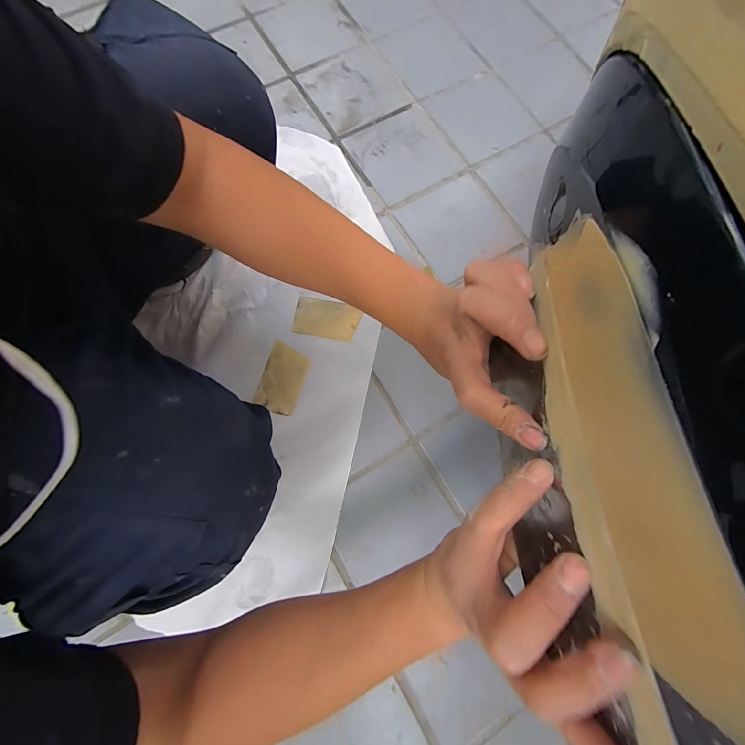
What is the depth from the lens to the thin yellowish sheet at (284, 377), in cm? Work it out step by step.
Opposite edges: (294, 348), (270, 412)
Actual span parallel to the image plane ≈ 12.3 cm
Span in the image = √((294 - 270)² + (412 - 348)²) = 68 px
Focal length ≈ 330 px
Depth = focal length × actual span / span in the image = 330 × 12.3 / 68 = 59.7 cm
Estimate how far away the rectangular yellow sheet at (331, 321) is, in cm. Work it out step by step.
Opposite edges: (294, 312), (359, 323)
Actual span parallel to the image plane ≈ 12.5 cm
Span in the image = √((359 - 294)² + (323 - 312)²) = 66 px
Depth = focal length × actual span / span in the image = 330 × 12.5 / 66 = 62.5 cm
